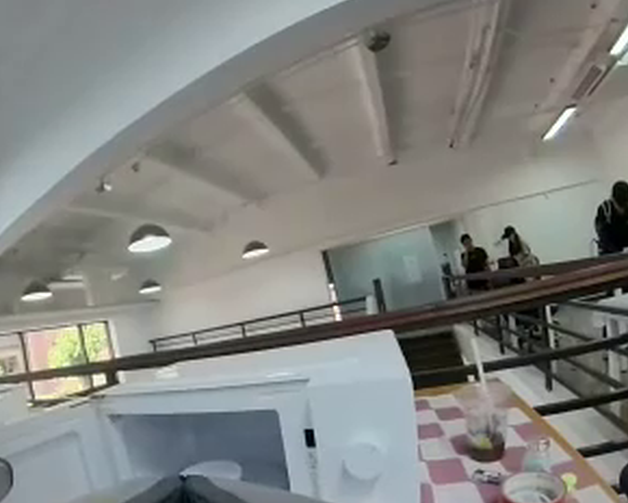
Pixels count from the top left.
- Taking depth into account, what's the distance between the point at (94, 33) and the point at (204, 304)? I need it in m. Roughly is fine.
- Roughly 4.8 metres
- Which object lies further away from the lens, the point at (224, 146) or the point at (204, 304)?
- The point at (204, 304)
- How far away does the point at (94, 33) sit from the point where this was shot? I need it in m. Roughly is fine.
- Roughly 1.6 metres
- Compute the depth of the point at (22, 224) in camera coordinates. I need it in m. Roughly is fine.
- Roughly 1.9 metres
